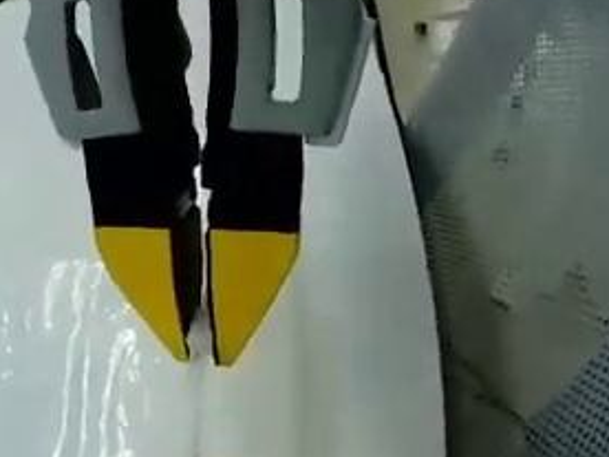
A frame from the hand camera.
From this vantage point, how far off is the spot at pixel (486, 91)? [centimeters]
25 cm
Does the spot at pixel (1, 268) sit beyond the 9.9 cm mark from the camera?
yep
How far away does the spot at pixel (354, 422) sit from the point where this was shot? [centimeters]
19 cm
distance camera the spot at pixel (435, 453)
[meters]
0.17 m
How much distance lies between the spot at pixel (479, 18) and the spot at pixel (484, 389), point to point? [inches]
8 in
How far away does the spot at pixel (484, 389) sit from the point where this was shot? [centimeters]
20 cm
